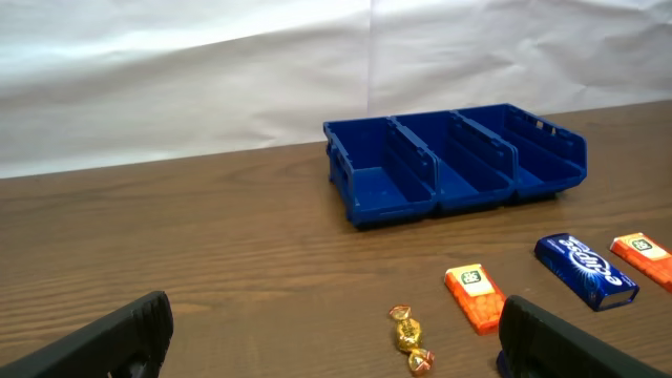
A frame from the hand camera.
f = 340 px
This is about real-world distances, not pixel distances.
A straight line from the spot at (515, 187) to the spot at (596, 148) would be 28 centimeters long.
A straight line from the spot at (528, 316) to the spot at (654, 99) would be 95 centimeters long.
A straight line from the spot at (484, 203) to the spot at (473, 213) would be 2 centimeters long.
The distance between the lens and the spot at (596, 148) is 56 centimeters.
Seen from the camera, of the spot at (515, 187) and the spot at (335, 338) the further one is the spot at (515, 187).
The spot at (654, 99) is at a depth of 73 centimeters.
